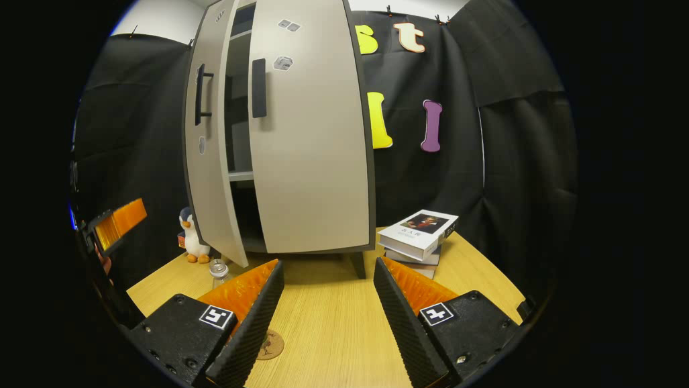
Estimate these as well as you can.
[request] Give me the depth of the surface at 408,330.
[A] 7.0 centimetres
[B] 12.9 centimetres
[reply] A
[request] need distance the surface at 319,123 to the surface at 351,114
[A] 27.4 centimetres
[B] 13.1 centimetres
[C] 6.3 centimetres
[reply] C
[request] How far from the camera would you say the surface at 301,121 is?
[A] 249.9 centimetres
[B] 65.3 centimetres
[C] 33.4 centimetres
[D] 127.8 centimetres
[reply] C
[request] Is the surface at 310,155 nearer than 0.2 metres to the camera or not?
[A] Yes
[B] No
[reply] B
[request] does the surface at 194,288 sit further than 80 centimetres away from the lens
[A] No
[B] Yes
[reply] A
